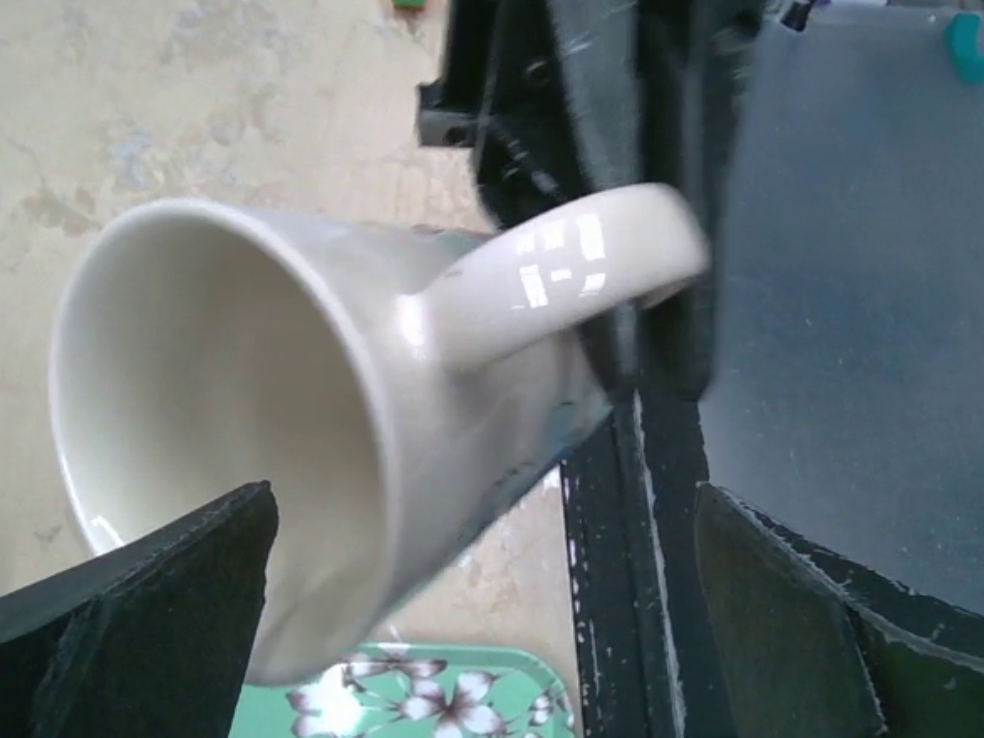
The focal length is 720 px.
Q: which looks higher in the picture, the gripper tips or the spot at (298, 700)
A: the gripper tips
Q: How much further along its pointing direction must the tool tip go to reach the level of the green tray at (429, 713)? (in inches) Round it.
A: 3 in
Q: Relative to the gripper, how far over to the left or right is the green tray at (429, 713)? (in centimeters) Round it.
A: 5 cm left
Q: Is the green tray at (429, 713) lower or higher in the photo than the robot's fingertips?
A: lower
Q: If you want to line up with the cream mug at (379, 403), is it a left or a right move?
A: left
